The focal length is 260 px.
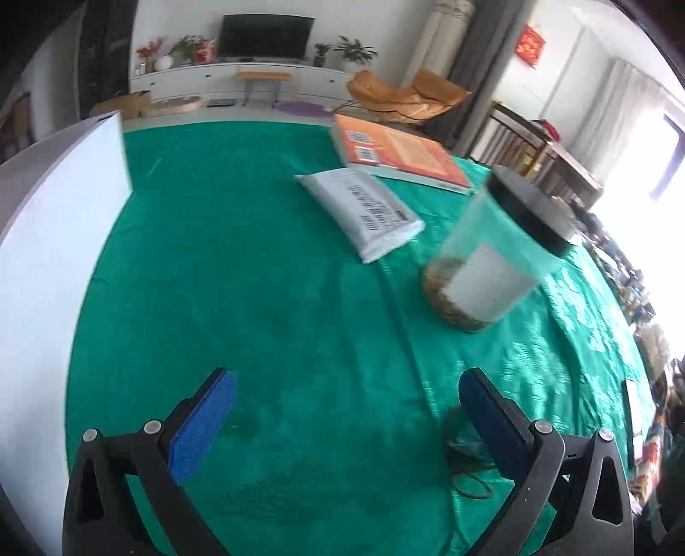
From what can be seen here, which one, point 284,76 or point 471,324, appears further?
point 284,76

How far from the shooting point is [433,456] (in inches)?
5.77

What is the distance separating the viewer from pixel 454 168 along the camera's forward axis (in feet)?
1.273

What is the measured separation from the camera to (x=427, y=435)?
0.507 ft

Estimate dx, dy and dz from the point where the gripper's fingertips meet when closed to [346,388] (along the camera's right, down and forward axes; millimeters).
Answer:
(0, 25, 32)

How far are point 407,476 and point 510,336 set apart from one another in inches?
6.78

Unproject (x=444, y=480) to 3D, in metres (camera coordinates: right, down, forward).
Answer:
(0.066, 0.125, 0.137)

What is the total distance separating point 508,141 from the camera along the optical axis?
5.358ft

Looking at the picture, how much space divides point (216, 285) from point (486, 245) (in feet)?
0.645

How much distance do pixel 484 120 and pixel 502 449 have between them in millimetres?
2576

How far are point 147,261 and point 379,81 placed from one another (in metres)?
2.185

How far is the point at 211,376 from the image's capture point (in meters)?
0.094

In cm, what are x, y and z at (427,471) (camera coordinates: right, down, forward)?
(5.3, 11.6, 13.9)

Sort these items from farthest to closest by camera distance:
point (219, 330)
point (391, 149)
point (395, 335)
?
point (391, 149) > point (395, 335) > point (219, 330)

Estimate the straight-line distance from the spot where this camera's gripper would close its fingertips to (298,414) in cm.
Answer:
4.9

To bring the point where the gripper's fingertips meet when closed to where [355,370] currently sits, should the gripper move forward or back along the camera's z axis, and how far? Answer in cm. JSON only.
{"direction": "forward", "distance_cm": 4.1}

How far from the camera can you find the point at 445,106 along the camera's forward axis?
1.561 meters

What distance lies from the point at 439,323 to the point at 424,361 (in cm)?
4.1

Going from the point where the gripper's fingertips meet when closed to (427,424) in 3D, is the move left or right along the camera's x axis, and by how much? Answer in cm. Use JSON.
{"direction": "right", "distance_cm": 5.6}

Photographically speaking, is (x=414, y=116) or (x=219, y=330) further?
(x=414, y=116)

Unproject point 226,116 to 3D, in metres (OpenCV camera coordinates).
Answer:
(-0.953, -1.415, 1.581)

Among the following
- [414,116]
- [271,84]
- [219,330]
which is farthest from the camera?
[271,84]

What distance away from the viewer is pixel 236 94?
1789 mm

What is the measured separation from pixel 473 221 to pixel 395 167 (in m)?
0.202

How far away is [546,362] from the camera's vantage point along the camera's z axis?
220mm

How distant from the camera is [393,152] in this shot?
349 mm
